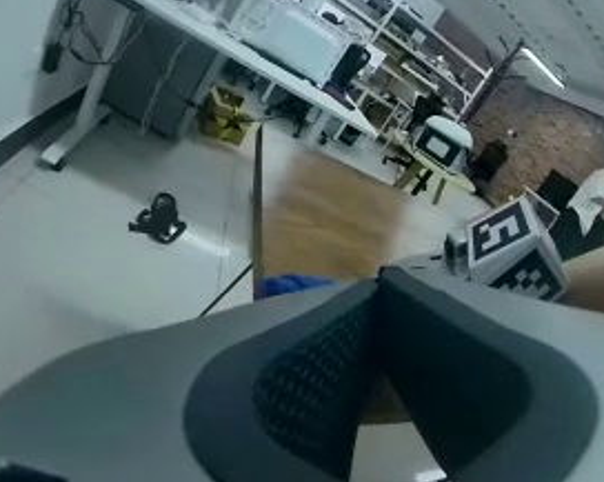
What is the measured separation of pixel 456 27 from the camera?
3.960 metres

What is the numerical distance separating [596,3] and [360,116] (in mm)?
3362

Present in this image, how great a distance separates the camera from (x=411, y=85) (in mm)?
4210

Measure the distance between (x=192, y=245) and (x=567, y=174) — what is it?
5.274 m

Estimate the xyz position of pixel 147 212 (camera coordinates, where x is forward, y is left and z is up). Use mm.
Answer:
(1414, 640, 91)

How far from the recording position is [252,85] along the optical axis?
3.422m

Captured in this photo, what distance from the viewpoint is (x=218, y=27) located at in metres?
1.131

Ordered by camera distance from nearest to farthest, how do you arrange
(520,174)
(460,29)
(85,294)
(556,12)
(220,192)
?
(85,294) → (220,192) → (556,12) → (460,29) → (520,174)

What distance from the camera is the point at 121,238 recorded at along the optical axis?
4.213 ft

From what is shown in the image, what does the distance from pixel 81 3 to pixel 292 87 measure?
2.691 feet

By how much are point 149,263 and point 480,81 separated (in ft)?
15.894

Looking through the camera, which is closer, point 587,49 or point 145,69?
point 145,69

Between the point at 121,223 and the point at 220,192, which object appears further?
the point at 220,192

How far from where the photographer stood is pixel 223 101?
7.260 ft

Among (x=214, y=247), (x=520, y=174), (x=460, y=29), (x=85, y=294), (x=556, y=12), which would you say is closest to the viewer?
(x=85, y=294)

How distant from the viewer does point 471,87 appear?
4247 millimetres

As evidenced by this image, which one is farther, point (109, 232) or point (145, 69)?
point (145, 69)

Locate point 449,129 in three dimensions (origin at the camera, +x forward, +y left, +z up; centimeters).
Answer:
(165.1, -80.5, 57.6)

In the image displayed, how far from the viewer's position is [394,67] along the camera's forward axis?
4.090 meters

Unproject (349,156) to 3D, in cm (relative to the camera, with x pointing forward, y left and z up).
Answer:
(347.3, -49.1, 87.2)

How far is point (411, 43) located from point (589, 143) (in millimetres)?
3244

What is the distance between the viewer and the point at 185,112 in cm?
176.9

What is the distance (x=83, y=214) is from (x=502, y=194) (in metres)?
5.708
